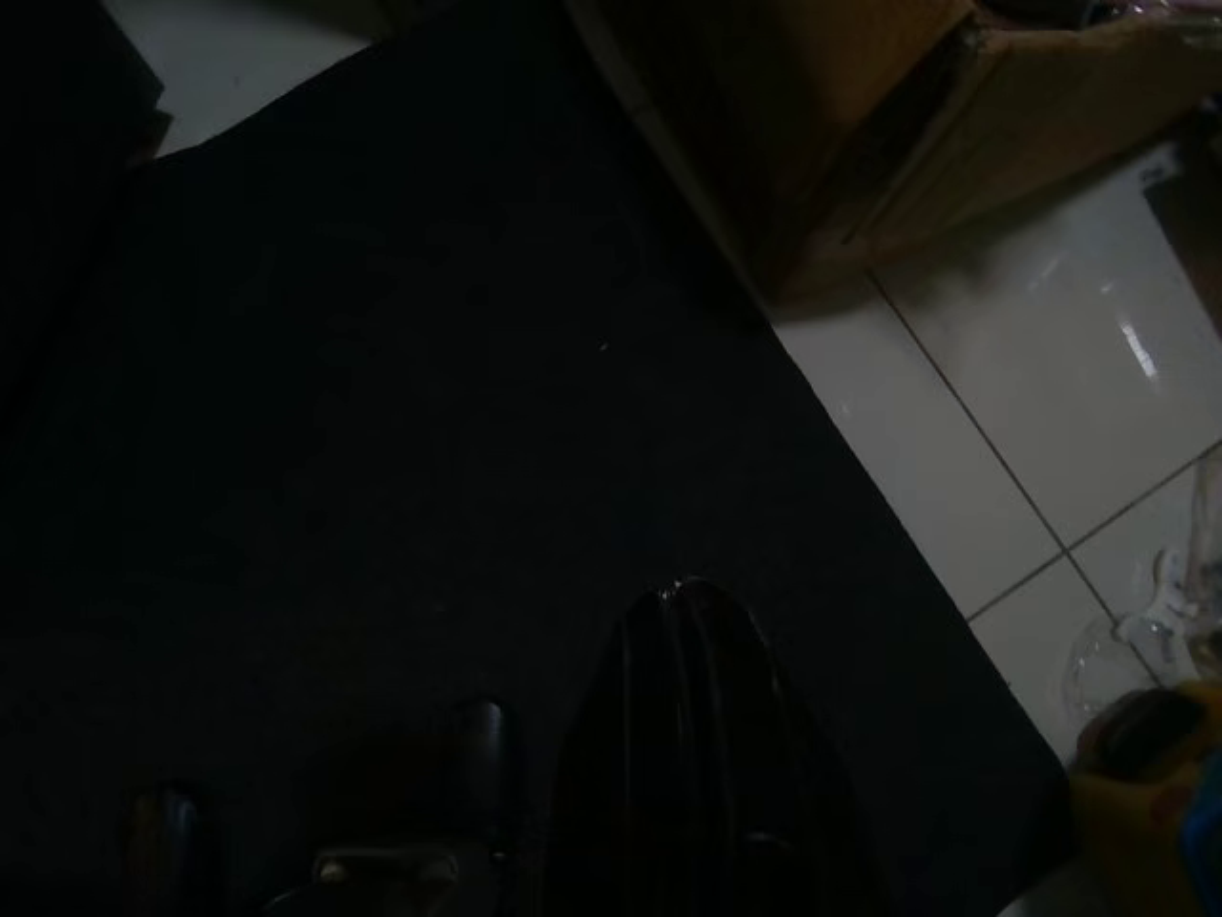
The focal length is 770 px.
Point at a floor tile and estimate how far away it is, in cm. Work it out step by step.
Location: (948, 488)
Endpoints: (822, 300), (1013, 584)
Span in the image = sqrt((1013 - 822)**2 + (584 - 300)**2) = 342 px
True span ~ 30.7 cm
Depth = focal length * true span / span in the image = 770 * 30.7 / 342 = 69.1 cm
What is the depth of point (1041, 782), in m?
0.655
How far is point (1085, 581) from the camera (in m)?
0.690
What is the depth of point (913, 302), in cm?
72.0
